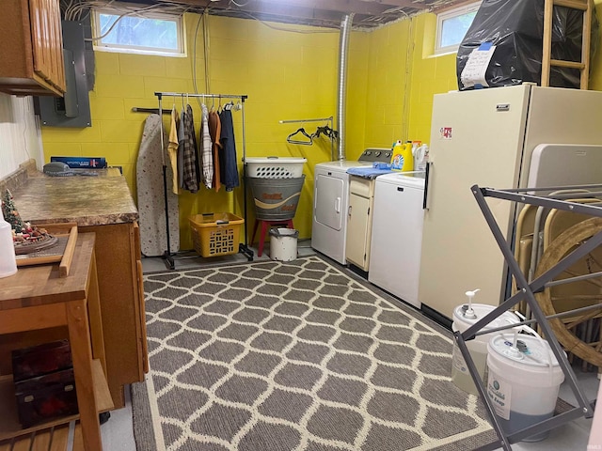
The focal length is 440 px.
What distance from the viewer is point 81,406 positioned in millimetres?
1189

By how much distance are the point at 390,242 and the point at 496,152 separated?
1.12 m

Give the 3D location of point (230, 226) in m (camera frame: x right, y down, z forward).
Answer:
(-0.63, 0.01, 3.92)

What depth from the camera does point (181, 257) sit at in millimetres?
4105

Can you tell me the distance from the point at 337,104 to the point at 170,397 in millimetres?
3388

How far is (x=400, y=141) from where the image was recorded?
4.02 m

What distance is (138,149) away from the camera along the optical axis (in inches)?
157

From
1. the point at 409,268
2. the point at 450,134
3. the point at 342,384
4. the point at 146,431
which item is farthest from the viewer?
the point at 409,268

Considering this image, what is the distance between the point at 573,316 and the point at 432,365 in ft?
2.43

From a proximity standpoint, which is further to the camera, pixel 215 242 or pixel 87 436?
pixel 215 242

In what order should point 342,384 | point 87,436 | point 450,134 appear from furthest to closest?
point 450,134, point 342,384, point 87,436

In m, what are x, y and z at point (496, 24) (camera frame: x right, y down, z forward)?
(1.08, -1.11, 2.41)

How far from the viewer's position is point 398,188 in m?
3.08

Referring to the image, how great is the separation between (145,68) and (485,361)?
3557mm

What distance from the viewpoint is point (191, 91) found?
4078mm

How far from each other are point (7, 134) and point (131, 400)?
5.36ft

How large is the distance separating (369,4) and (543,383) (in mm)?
3409

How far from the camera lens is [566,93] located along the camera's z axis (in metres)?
2.22

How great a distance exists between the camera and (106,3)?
3.64m

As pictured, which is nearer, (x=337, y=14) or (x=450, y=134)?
(x=450, y=134)

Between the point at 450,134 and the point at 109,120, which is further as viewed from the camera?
the point at 109,120

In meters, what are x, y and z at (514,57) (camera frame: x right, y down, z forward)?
(1.14, -0.90, 2.34)

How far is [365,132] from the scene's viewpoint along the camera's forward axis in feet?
15.5
